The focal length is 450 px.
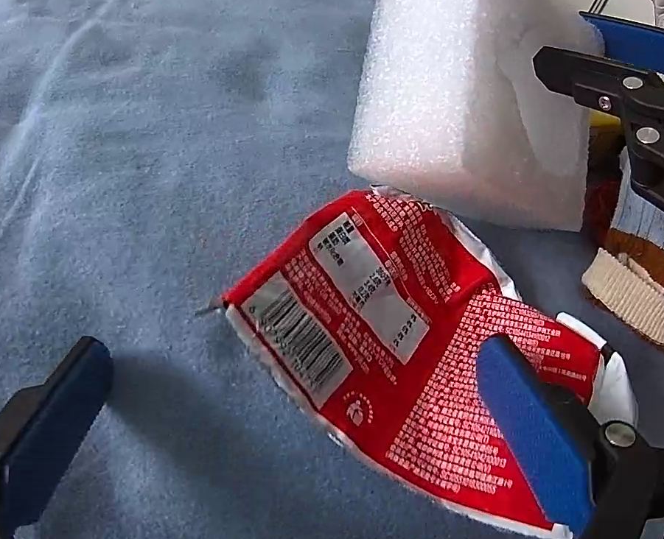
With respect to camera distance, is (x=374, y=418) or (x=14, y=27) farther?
(x=14, y=27)

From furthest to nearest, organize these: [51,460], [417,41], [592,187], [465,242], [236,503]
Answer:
[592,187] → [465,242] → [417,41] → [236,503] → [51,460]

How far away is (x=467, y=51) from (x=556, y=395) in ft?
0.29

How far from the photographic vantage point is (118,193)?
13.4 cm

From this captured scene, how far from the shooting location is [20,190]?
12.4 centimetres

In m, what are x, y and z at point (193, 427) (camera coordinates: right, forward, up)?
(-0.034, 0.107, -0.041)

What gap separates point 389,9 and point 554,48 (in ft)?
0.19

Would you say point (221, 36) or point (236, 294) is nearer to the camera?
point (236, 294)

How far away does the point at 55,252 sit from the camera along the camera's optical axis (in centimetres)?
11.8

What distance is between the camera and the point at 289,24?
0.22 metres

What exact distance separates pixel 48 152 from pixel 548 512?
0.18m

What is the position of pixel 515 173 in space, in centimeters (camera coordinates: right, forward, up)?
(5.3, 11.9, 2.6)

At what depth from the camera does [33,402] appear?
74 mm

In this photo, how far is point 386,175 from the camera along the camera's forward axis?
129 mm

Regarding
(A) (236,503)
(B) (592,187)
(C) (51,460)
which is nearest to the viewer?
(C) (51,460)

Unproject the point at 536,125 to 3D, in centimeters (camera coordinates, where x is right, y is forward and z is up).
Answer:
(6.3, 12.3, 4.2)

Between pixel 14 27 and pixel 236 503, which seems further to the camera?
pixel 14 27

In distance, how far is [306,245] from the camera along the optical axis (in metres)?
0.12

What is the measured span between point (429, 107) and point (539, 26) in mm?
51

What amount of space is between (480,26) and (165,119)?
0.12 meters

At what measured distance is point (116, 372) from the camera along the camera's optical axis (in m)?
0.11

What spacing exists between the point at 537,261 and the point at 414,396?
84mm

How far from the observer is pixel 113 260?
12.2 centimetres
